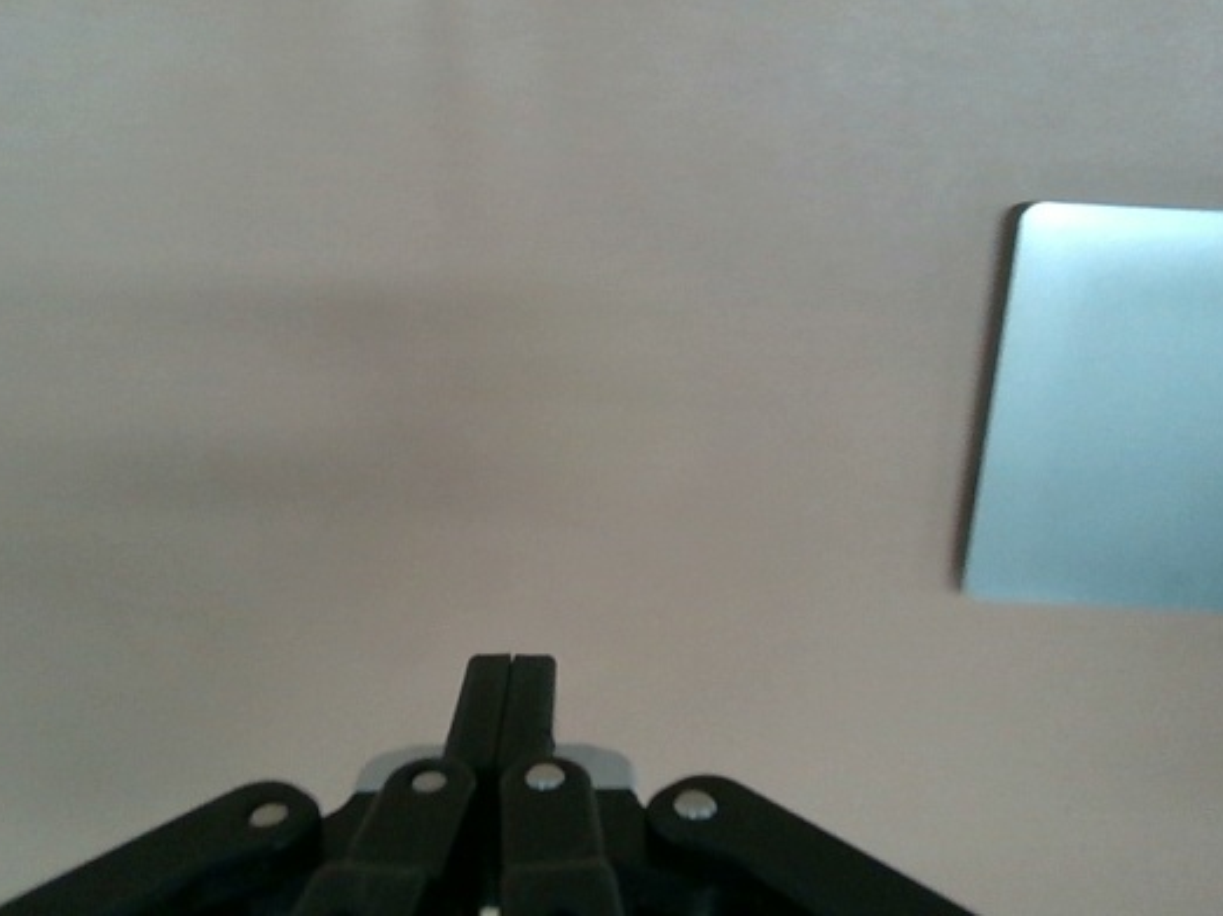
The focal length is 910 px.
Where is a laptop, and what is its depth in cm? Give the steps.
Position in the image: (1149, 429)
Endpoints: (1136, 605), (1156, 209)
Span in pixels = √((1156 - 1136)² + (605 - 209)²) = 397 px
Actual span ≈ 21.0 cm
Distance = focal length · actual span / span in pixels = 910 · 21.0 / 397 = 48.1 cm
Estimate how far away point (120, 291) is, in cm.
46.6
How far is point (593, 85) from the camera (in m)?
0.435
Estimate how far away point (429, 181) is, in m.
0.448
